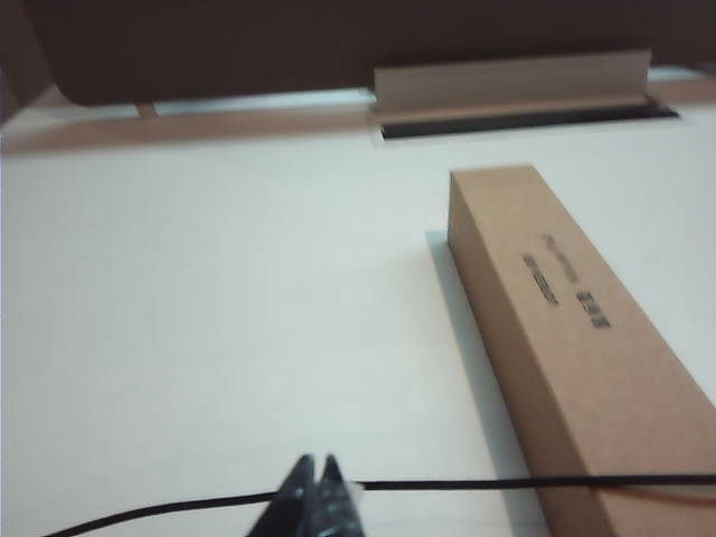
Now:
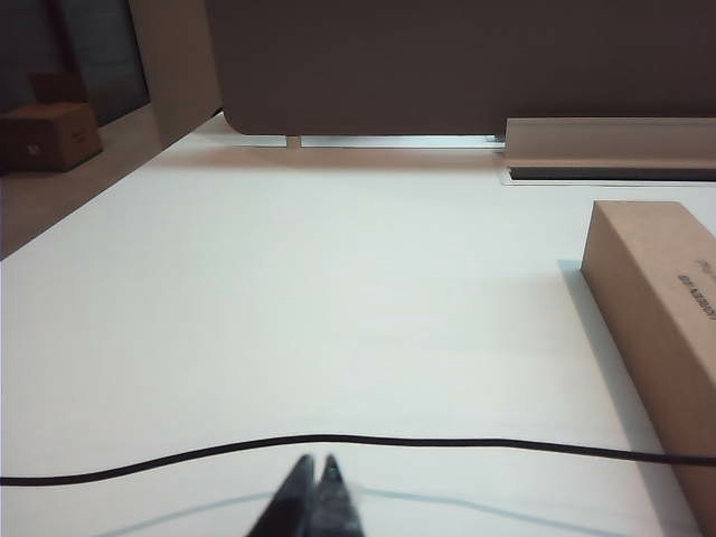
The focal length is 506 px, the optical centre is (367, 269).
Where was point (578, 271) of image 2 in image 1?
[445, 243]
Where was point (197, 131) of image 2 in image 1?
[34, 106]
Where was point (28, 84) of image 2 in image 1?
out of view
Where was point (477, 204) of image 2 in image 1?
[347, 172]
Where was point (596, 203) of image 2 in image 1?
[452, 173]
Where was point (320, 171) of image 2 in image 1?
[177, 147]
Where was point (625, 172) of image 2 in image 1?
[495, 121]
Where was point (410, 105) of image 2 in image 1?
[269, 62]
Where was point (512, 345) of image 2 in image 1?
[377, 339]
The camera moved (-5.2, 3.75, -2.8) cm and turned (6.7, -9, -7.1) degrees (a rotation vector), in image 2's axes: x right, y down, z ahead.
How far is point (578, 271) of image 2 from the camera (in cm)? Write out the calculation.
In image 1: (445, 243)
Lens distortion: small
Without the rotation = (445, 243) rotated by (-6.7, 9, 7.1) degrees = (528, 318)
Parallax in x = 528 - 578 = -50 px
Pixels from centre = 528 - 367 = 161 px
Depth = (focal length · move right - pixels from centre · move ahead) / parallax = (506 · (-5.2) - 161 · (-2.8)) / (-50) = (-2631.2 - (-450.8)) / (-50) = -2180.4 / (-50) = 43.6 cm
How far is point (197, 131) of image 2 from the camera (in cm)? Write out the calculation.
In image 1: (34, 106)
Lens distortion: small
Without the rotation = (34, 106) rotated by (-6.7, 9, 7.1) degrees = (162, 149)
Parallax in x = 162 - 197 = -35 px
Pixels from centre = 162 - 367 = -205 px
Depth = (focal length · move right - pixels from centre · move ahead) / parallax = (506 · (-5.2) - (-205) · (-2.8)) / (-35) = (-2631.2 - 574) / (-35) = -3205.2 / (-35) = 91.6 cm
